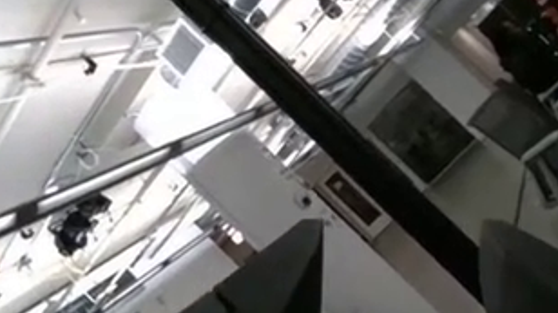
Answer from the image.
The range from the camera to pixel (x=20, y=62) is 323.8 cm.
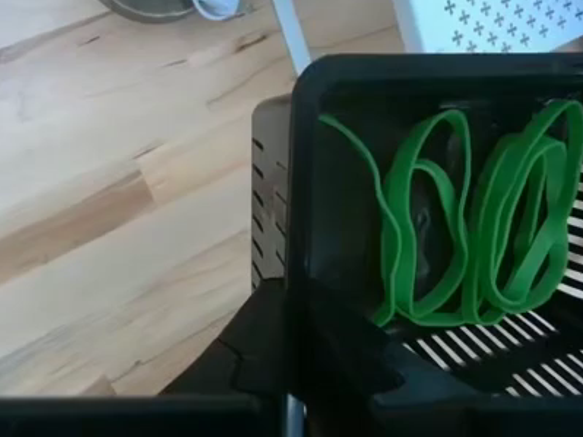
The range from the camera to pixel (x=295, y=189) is 9.0 cm.
